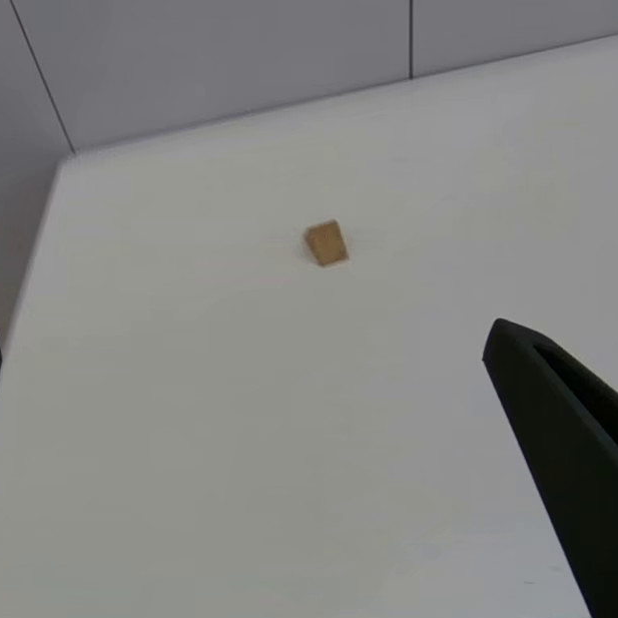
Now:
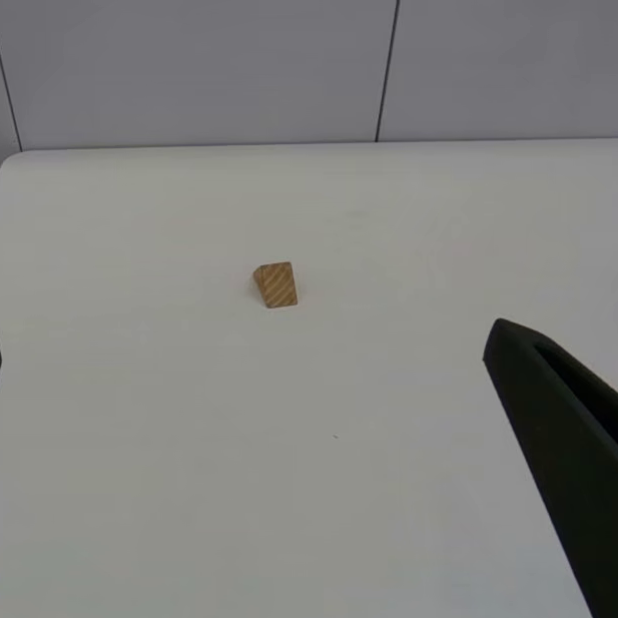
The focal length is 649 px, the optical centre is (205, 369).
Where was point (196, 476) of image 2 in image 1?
[272, 432]
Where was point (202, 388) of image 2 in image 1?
[268, 352]
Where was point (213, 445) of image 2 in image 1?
[284, 402]
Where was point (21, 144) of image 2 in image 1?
[71, 144]
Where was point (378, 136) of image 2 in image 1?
[413, 72]
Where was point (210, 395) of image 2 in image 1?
[276, 357]
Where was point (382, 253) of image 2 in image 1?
[425, 194]
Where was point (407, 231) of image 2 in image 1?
[448, 167]
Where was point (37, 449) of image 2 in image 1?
[130, 427]
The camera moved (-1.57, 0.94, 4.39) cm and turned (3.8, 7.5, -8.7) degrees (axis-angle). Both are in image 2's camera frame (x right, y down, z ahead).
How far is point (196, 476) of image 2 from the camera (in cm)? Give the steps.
Match in image 1: (272, 432)
Lens distortion: small
Without the rotation = (272, 432) rotated by (-3.8, -7.5, 8.7) degrees = (174, 478)
Shift in x = 174 - 196 = -22 px
Pixels from centre = 174 - 205 = -31 px
Depth = (focal length · move right - pixels from centre · move ahead) / shift = (649 · (-1.57) - (-31) · 4.39) / (-22) = (-1018.93 - (-136.09)) / (-22) = -882.84 / (-22) = 40.1 cm
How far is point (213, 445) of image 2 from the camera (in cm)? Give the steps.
Match in image 1: (284, 402)
Lens distortion: small
Without the rotation = (284, 402) rotated by (-3.8, -7.5, 8.7) degrees = (190, 450)
Shift in x = 190 - 213 = -23 px
Pixels from centre = 190 - 205 = -15 px
Depth = (focal length · move right - pixels from centre · move ahead) / shift = (649 · (-1.57) - (-15) · 4.39) / (-23) = (-1018.93 - (-65.85)) / (-23) = -953.08 / (-23) = 41.4 cm
